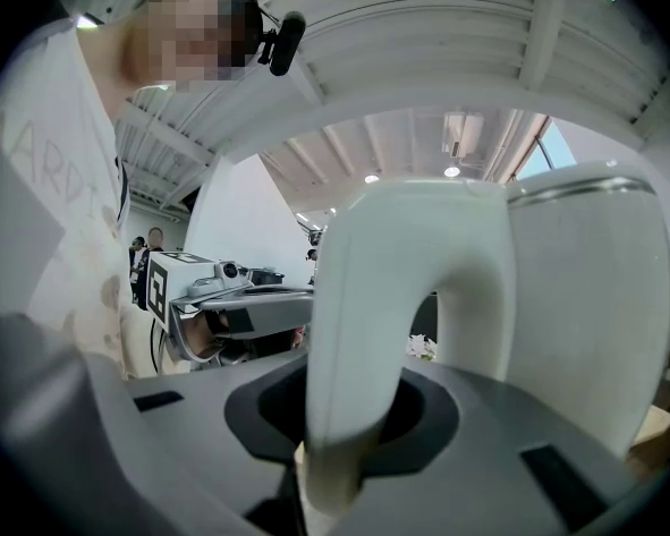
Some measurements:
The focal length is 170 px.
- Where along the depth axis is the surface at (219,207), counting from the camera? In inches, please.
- about 78.8 in
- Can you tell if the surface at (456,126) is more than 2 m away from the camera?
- yes
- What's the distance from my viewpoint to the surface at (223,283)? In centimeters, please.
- about 16.0 cm
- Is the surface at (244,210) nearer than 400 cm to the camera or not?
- yes
